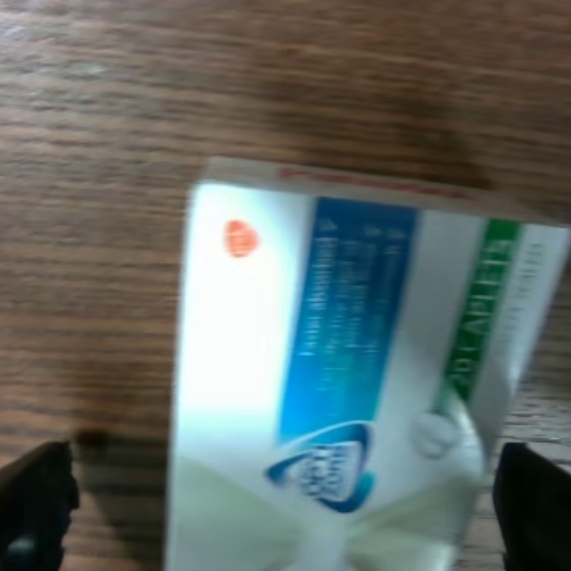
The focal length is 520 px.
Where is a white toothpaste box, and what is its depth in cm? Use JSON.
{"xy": [370, 279], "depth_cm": 6.8}
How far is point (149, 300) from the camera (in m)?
0.092
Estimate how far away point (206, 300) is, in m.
0.068
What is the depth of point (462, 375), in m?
0.075
